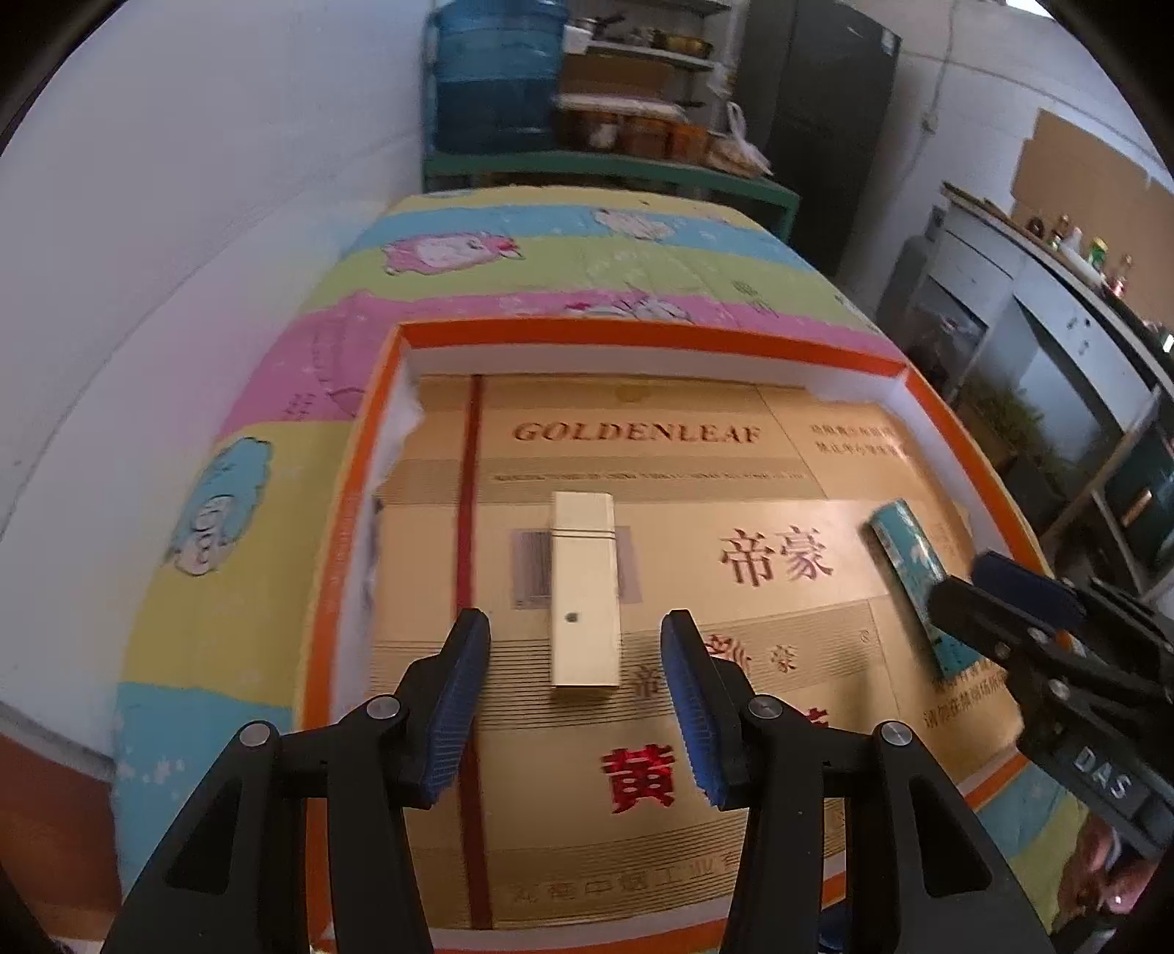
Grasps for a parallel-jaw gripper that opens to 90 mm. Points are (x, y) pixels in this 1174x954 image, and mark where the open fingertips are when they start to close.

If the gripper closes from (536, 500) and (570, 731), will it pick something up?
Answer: Yes

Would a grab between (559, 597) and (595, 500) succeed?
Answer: No

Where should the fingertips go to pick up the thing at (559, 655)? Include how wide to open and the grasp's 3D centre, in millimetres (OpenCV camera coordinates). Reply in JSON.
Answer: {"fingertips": [[511, 597], [645, 602]], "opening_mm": 40, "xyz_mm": [0, 29, 133]}

